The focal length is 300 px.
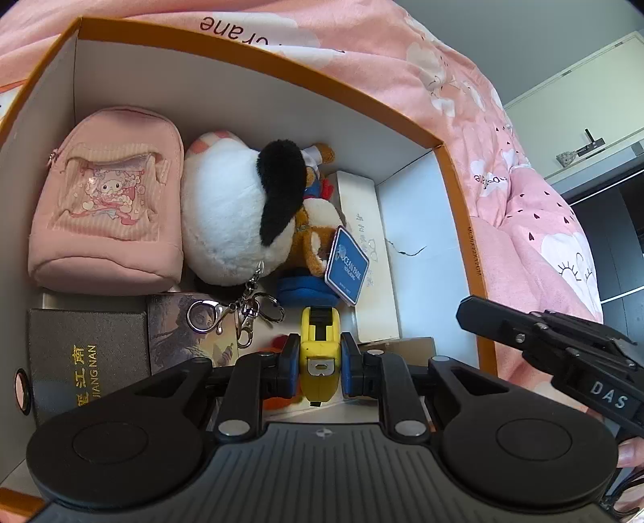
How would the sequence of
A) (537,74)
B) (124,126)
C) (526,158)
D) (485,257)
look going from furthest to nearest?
(537,74), (526,158), (485,257), (124,126)

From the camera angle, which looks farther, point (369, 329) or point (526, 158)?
point (526, 158)

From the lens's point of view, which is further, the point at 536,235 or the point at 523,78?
the point at 523,78

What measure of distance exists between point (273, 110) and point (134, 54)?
10.4 cm

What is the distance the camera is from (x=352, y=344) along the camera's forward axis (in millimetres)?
120

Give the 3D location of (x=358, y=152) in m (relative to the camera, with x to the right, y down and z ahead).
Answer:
(0.031, -0.101, 0.246)

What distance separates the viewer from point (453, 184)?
23.0cm

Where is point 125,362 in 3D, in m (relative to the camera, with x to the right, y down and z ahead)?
(-0.104, 0.049, 0.128)

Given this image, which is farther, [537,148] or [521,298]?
[537,148]

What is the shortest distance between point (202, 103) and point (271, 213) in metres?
0.097

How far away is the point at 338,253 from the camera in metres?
0.188

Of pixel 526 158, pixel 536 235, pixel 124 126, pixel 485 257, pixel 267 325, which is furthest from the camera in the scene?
pixel 526 158

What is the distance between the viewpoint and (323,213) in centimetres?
19.4

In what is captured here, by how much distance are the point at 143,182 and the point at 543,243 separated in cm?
54.1

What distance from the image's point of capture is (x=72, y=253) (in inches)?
4.11

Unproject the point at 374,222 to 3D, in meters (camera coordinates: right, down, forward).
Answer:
(0.048, -0.044, 0.277)

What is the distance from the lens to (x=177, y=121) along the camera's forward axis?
6.81 inches

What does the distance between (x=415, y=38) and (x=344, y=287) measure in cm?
49.0

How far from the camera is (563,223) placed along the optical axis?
0.422m

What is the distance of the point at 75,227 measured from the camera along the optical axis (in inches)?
4.24

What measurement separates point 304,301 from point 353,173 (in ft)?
0.481

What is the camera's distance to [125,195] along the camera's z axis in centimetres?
12.9

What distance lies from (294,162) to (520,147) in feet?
3.943
